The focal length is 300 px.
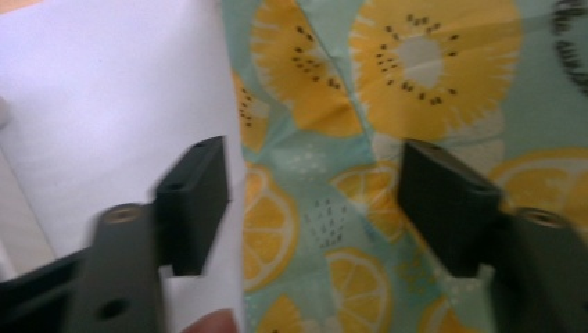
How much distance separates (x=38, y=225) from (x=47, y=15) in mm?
109

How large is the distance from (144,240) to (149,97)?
99 mm

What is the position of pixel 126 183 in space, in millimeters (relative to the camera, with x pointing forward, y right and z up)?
(125, -70, -7)

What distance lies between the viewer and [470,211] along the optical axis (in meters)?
0.075

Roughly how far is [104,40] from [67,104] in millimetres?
39

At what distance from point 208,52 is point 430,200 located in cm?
12.8

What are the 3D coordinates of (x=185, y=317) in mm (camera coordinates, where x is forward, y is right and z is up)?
(111, -40, -56)

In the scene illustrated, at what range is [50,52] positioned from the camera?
0.469 feet

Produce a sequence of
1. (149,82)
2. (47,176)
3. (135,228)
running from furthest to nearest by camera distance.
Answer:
(149,82) → (47,176) → (135,228)

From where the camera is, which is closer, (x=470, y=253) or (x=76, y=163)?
(x=470, y=253)

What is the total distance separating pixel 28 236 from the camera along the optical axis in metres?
0.109

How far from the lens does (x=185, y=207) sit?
75 millimetres

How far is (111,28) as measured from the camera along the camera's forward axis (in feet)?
0.503

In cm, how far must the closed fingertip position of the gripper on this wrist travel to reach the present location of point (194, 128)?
6.1

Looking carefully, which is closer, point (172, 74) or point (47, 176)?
point (47, 176)

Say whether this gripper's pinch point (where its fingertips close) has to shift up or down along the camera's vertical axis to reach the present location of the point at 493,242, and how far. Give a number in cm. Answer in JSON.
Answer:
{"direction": "down", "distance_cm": 2.4}

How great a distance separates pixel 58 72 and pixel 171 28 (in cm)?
5.7

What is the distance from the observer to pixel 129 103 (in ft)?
0.456

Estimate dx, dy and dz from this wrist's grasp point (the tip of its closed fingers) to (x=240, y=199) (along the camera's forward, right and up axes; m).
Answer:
(0.015, -0.027, -0.018)

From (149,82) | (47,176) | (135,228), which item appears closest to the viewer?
(135,228)

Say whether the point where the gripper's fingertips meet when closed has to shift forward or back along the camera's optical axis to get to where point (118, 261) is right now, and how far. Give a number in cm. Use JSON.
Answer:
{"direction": "back", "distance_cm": 4.9}

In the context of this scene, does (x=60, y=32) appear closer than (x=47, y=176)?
No

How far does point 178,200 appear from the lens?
74 millimetres

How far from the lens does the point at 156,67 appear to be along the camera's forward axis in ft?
0.486

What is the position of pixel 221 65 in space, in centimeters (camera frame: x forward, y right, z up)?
(15.4, -3.7, 5.2)

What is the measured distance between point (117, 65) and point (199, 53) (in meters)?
0.039

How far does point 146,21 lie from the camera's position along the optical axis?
15.8cm
